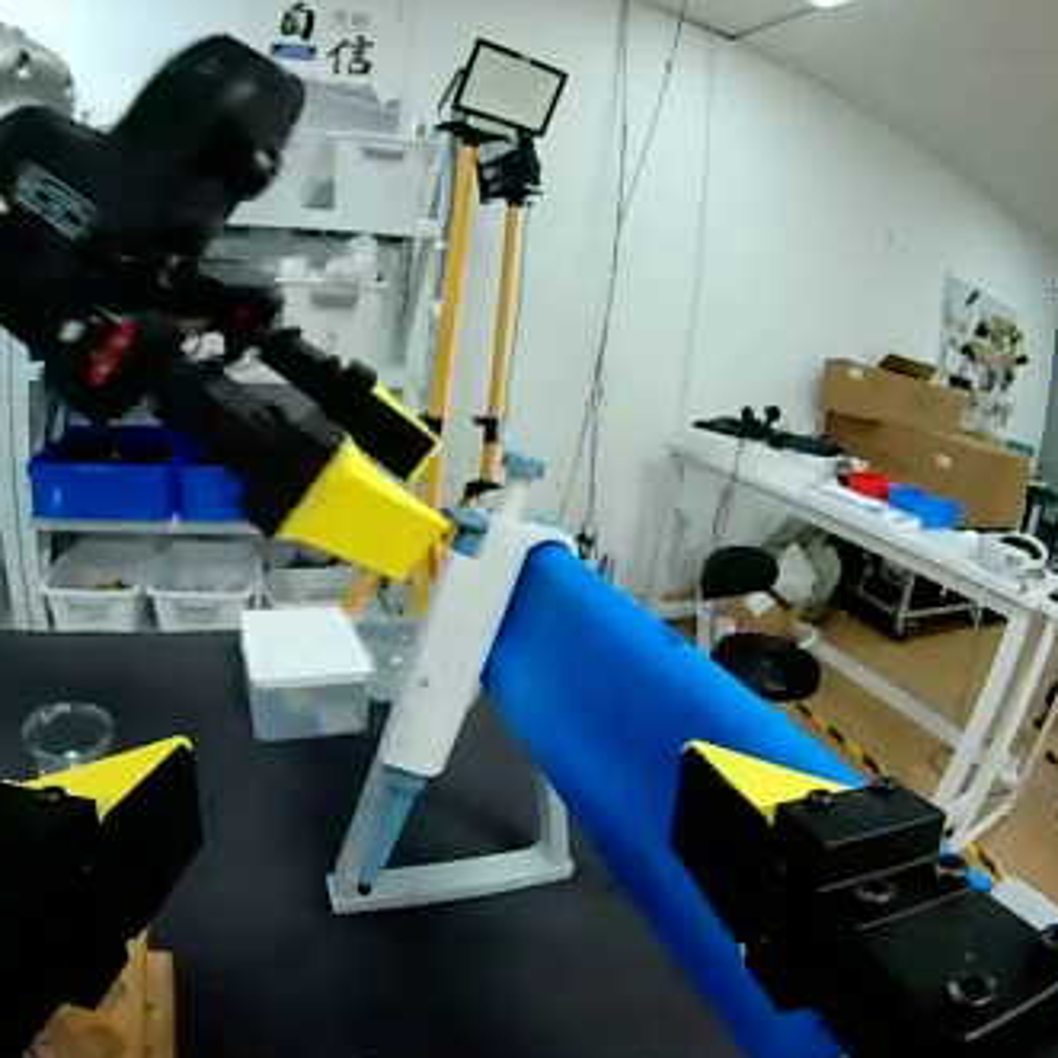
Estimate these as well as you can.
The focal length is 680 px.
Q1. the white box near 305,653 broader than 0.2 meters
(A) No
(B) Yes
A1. A

